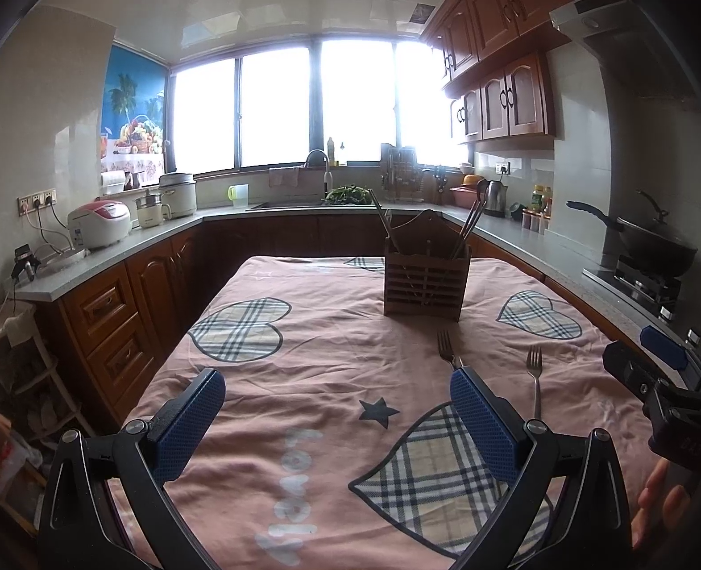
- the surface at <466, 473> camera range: 8 inches
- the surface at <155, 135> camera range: 64 inches
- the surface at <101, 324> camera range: 26 inches
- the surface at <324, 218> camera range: 59 inches
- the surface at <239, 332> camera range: 16 inches
